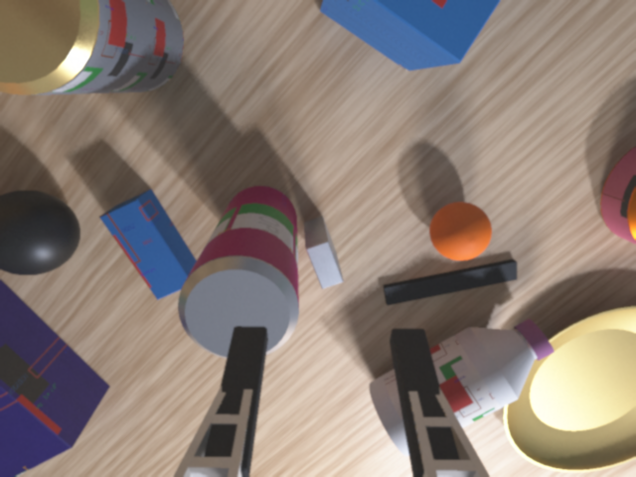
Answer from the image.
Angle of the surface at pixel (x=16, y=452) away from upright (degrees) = 90
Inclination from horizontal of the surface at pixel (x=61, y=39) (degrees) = 0
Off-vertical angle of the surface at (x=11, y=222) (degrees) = 53
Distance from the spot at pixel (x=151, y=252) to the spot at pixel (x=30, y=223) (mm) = 71
